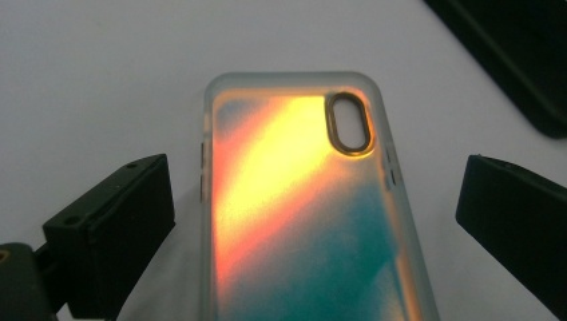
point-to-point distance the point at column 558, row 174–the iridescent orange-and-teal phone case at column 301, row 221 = 121 millimeters
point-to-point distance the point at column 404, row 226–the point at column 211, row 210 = 74 millimeters
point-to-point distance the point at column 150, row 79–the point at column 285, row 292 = 106 millimeters
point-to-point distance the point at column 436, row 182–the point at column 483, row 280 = 40 millimeters
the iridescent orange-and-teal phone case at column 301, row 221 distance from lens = 110 millimeters
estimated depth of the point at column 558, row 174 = 131 millimeters
